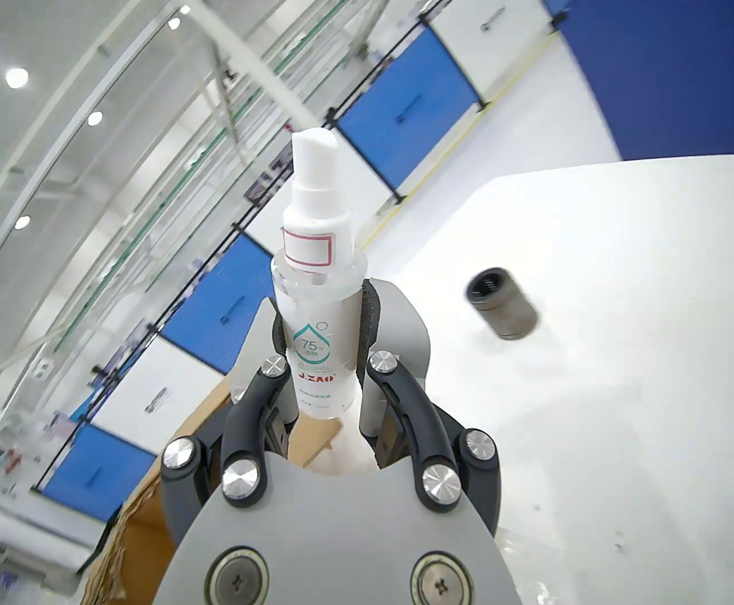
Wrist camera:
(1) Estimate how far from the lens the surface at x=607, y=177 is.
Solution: 0.337 m.
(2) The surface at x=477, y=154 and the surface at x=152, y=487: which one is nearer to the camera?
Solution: The surface at x=152, y=487.
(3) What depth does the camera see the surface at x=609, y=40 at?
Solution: 0.438 m.
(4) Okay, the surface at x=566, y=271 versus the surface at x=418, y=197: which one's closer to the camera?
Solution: The surface at x=566, y=271.
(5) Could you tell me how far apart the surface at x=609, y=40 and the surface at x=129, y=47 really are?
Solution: 4.453 m.
